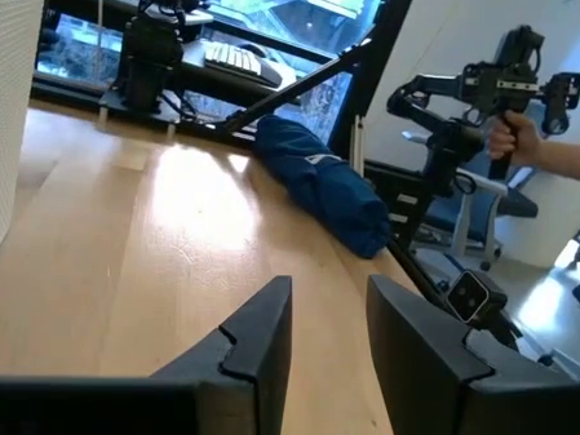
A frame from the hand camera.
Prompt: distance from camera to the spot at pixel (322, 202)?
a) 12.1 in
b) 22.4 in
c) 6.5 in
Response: b

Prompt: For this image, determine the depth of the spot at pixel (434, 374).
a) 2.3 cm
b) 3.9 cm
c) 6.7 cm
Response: c

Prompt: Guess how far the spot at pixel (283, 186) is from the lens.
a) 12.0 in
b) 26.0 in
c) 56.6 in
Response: b

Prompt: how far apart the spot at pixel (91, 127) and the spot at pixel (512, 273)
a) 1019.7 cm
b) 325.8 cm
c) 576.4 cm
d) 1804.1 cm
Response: b

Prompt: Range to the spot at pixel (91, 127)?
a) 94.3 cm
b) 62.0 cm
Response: b

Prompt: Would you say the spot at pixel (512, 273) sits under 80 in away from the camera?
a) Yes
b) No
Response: b

